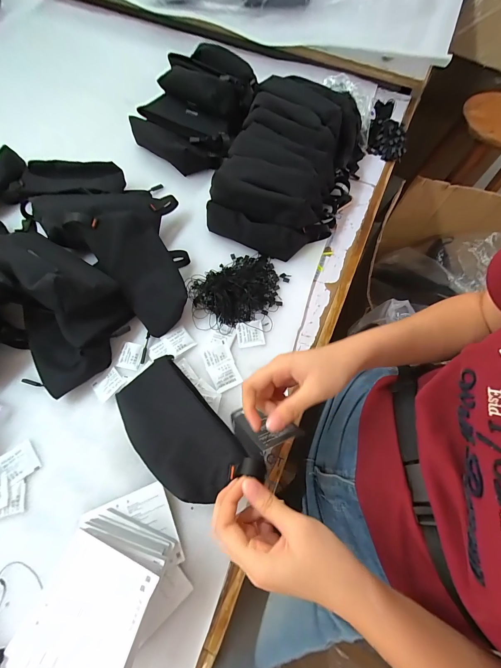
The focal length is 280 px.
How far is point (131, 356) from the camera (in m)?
0.409
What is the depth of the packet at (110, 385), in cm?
39.1
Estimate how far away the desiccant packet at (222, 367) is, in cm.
40.9
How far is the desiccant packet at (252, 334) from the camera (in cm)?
42.8
